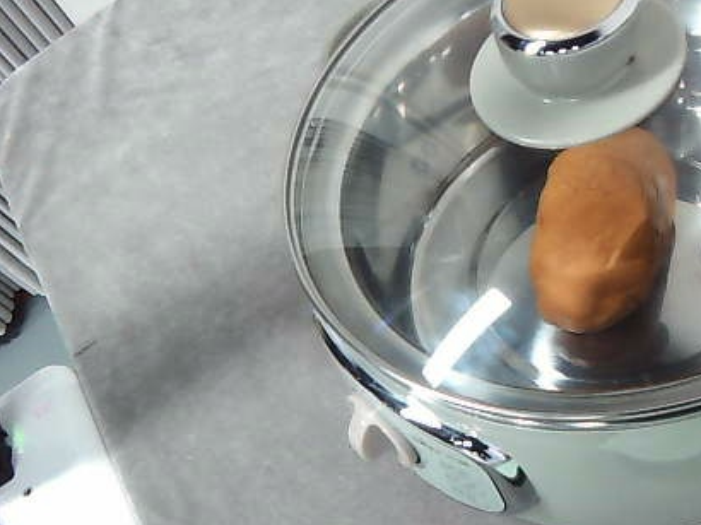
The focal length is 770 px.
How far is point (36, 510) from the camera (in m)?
0.458
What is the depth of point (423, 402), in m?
0.266
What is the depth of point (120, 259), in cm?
53.3
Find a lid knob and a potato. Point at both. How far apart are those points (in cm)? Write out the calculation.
Lid knob: pixel (568, 21), depth: about 23.3 cm
Potato: pixel (606, 226), depth: about 30.3 cm
Offset in the image plane: about 5.7 cm
Depth offset = 30.3 - 23.3 = 7.0 cm
Total distance = sqrt(offset in the image plane^2 + depth offset^2) = sqrt(5.7^2 + 7.0^2) = 9.0 cm
